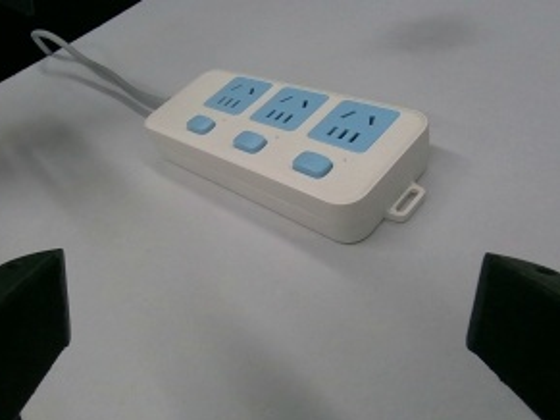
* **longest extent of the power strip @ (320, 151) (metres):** 0.163
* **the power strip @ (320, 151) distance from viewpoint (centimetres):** 20.2
